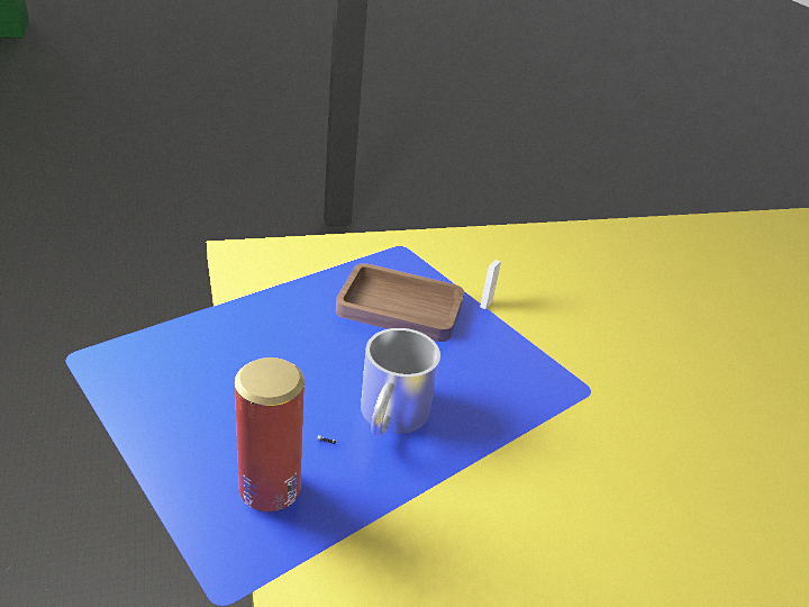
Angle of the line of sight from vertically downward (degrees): 54
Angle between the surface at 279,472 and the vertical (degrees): 0
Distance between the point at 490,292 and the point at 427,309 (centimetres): 7.9
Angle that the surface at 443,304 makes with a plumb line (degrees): 90
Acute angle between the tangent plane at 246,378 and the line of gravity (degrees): 89
